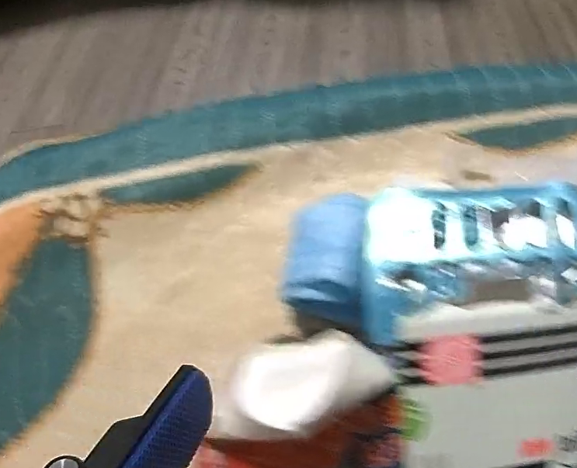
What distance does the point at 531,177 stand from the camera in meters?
0.232

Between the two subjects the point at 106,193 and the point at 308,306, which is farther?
the point at 106,193

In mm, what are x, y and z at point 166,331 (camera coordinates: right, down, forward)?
(-60, 46, 224)

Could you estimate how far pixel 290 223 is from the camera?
242 millimetres

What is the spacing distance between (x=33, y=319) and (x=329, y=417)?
175mm

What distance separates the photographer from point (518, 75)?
0.254 m

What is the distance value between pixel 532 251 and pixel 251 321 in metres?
0.129

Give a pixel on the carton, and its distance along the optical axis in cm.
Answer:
[500,404], 13.6 cm

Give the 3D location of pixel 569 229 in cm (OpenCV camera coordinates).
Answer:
(11.3, -0.2, 17.0)

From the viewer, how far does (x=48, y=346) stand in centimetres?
22.5

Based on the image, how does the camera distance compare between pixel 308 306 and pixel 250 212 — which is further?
pixel 250 212

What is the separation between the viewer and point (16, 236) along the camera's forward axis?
0.251m

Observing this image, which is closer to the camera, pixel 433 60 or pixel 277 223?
pixel 277 223

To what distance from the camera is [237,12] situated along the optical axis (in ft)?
2.409

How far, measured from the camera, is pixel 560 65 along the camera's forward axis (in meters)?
0.256

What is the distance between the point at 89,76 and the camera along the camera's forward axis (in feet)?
2.300

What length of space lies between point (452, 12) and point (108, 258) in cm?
67.8

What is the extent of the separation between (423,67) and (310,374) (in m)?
0.570
